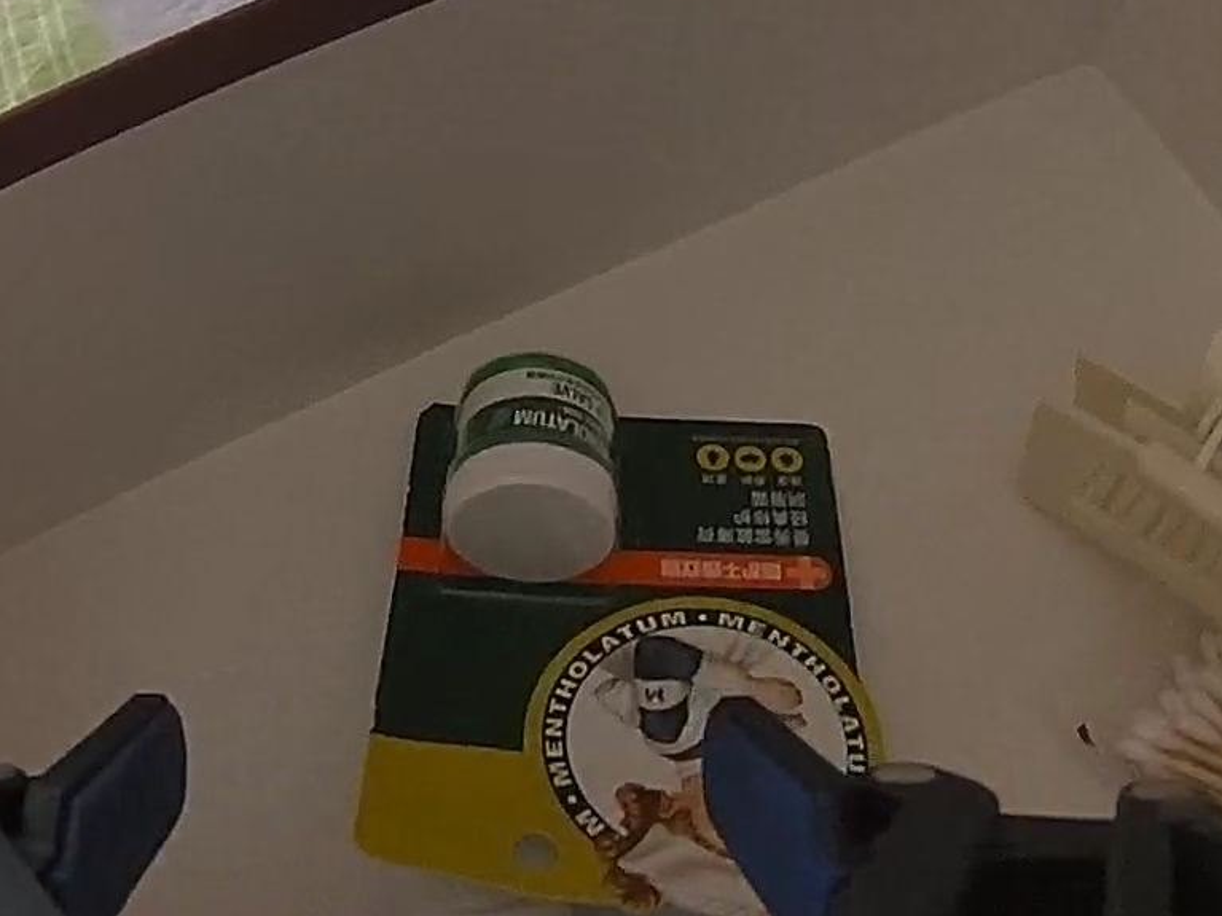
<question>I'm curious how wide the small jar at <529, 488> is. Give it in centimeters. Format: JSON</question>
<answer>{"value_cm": 2.9}</answer>
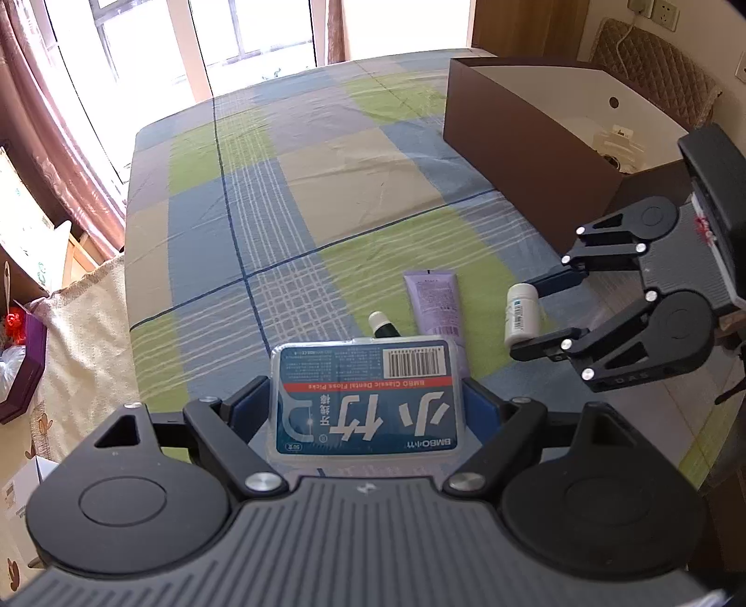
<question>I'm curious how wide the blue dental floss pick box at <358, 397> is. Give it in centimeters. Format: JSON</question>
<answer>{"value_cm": 4.9}</answer>
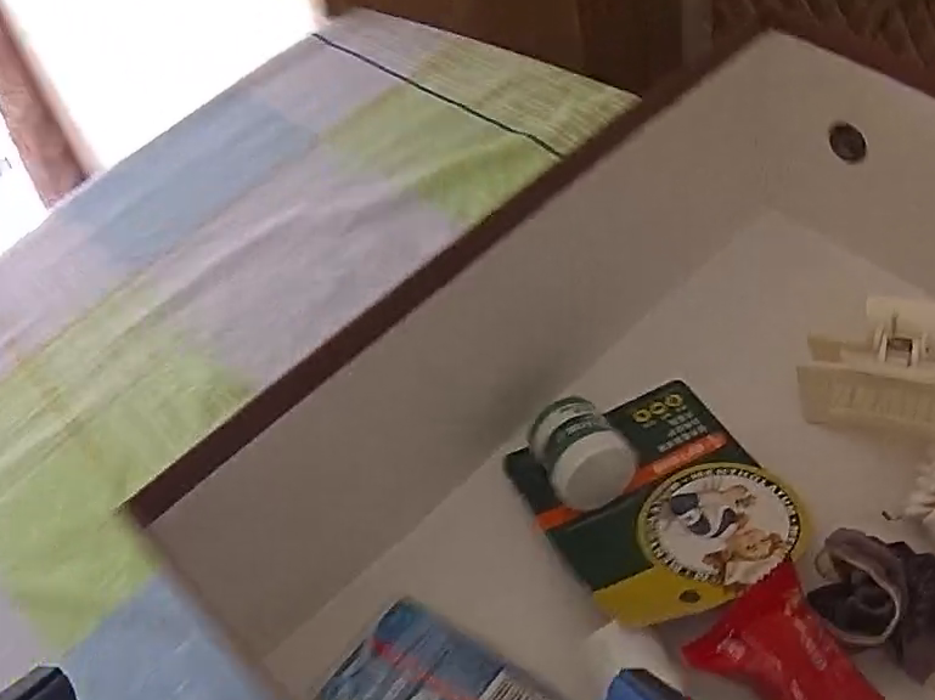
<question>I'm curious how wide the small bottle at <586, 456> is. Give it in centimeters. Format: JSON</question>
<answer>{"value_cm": 3.1}</answer>
